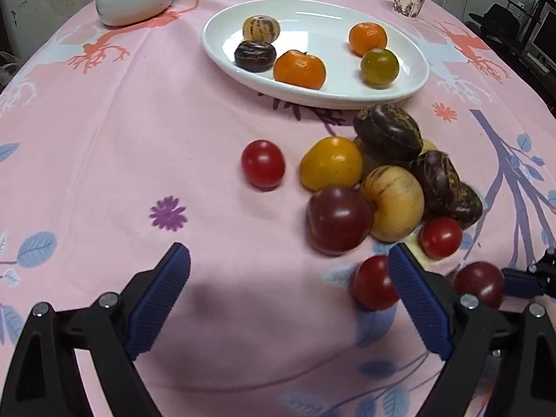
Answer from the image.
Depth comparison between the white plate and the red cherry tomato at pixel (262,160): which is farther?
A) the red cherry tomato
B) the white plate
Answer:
B)
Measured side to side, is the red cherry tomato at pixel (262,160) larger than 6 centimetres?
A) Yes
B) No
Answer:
B)
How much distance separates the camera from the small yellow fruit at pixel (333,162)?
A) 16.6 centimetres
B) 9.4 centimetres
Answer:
A)
